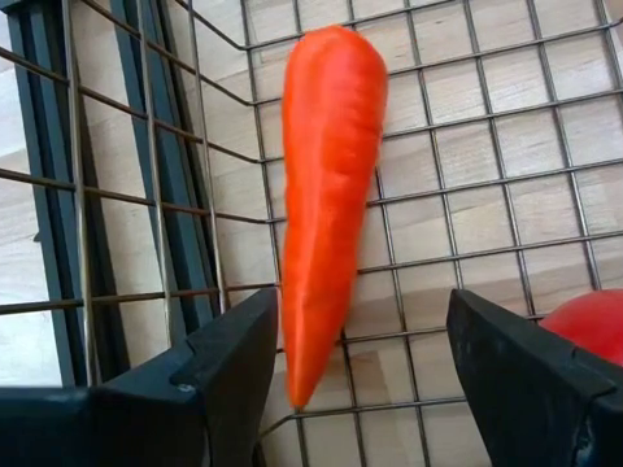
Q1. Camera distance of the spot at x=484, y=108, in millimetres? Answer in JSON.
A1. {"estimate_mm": 182}

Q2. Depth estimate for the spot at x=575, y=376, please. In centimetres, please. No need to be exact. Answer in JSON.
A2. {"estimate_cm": 6}

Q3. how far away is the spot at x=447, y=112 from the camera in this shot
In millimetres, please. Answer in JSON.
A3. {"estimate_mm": 185}

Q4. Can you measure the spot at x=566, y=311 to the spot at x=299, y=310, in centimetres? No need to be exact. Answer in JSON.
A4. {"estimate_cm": 8}

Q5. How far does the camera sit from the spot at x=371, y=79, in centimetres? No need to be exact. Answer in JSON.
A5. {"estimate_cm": 15}

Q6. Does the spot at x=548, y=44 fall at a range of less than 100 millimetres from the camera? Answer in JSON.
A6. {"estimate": false}

